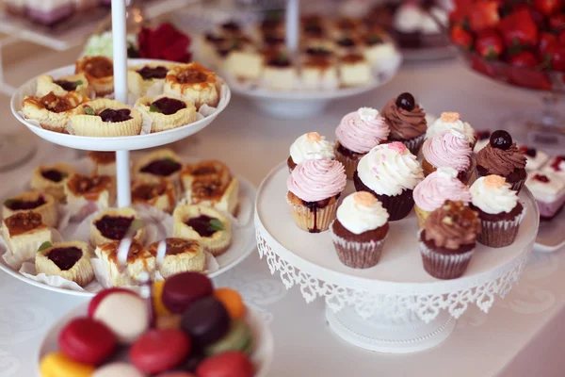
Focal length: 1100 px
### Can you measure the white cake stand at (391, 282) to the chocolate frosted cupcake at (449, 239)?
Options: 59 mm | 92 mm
59 mm

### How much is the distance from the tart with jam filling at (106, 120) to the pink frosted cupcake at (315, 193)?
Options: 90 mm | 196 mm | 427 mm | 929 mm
196 mm

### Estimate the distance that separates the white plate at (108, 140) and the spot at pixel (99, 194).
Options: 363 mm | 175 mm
175 mm

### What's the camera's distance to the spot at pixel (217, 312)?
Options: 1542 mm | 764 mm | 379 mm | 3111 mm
764 mm

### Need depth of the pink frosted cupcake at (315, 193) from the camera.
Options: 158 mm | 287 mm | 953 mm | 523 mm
953 mm

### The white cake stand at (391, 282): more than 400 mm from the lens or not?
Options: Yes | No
Yes

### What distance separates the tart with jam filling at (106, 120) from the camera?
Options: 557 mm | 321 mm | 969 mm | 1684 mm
969 mm

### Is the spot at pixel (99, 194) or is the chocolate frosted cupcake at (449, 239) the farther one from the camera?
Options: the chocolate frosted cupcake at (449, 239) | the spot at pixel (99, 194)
the spot at pixel (99, 194)

